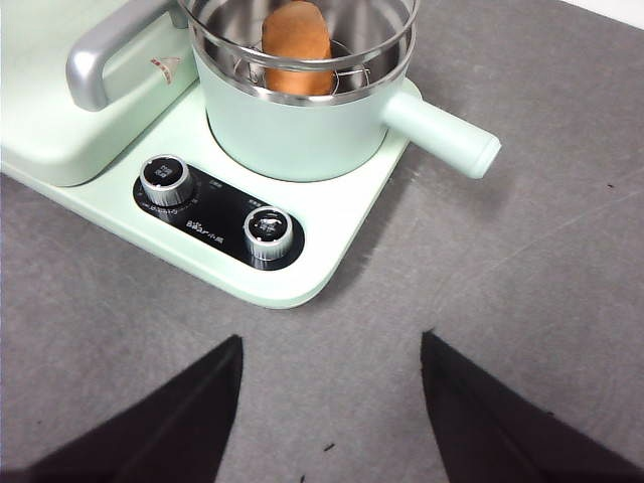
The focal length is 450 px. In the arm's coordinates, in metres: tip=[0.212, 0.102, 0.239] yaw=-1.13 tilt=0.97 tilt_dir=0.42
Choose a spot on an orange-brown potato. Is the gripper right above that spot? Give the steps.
Orange-brown potato: pixel (294, 30)
Where the gripper would land: (317, 471)
Offset right in the picture ~ -0.025 m
Offset up in the picture ~ 0.249 m
Picture right, in the arm's axes = (cos(yaw), sin(yaw)) = (cos(-1.13), sin(-1.13)) = (0.427, -0.904)
Picture up, in the arm's axes = (-sin(yaw), cos(yaw)) = (0.904, 0.427)
Move = offset right * picture right + offset up * picture up = -0.025 * (0.427, -0.904) + 0.249 * (0.904, 0.427) = (0.214, 0.129) m
Goal = tip + move = (0.212, 0.102) + (0.214, 0.129) = (0.426, 0.231) m
Length of the move = sqrt(0.214**2 + 0.129**2) = 0.250 m
Lined up (within 0.02 m)? 0.250 >= 0.02, so no
